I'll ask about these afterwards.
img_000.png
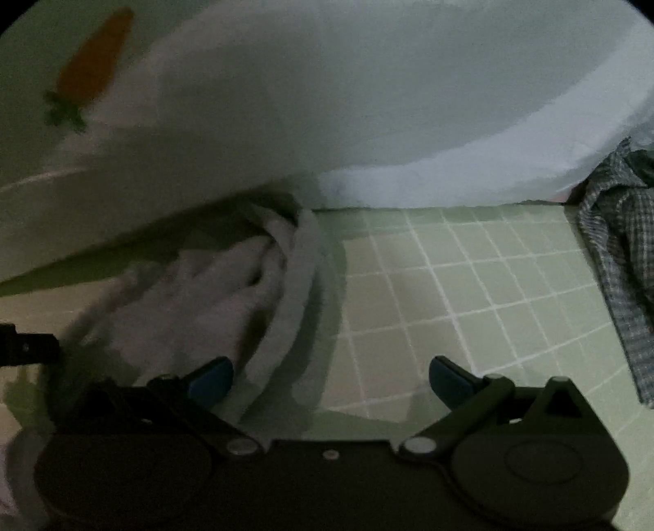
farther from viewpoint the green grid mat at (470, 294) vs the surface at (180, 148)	The green grid mat at (470, 294)
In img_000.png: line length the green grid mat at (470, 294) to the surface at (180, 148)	22.0 cm
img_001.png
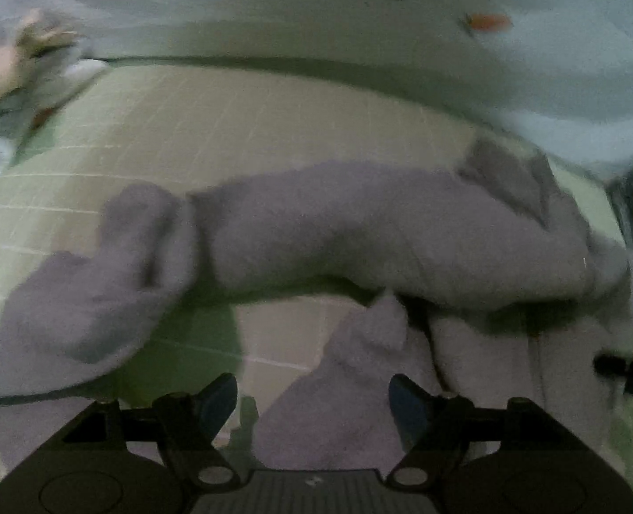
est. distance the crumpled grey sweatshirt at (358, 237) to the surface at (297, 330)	6.1 cm
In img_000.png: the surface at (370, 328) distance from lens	20.1 cm
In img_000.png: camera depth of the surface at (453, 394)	10.4 cm
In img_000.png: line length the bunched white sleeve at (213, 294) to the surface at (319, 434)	10.7 cm
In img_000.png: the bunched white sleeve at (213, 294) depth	18.2 cm
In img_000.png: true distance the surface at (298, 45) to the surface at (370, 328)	17.2 cm
